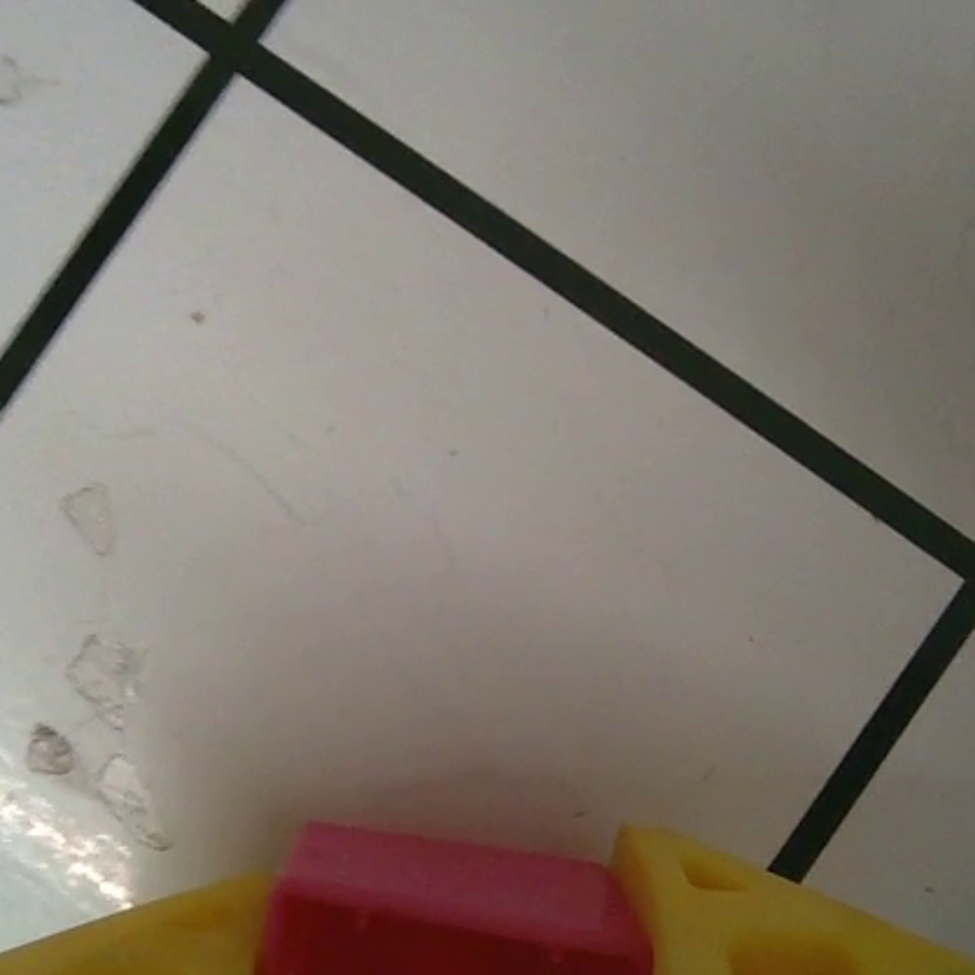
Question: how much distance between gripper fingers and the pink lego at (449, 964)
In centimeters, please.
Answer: 1.8 cm

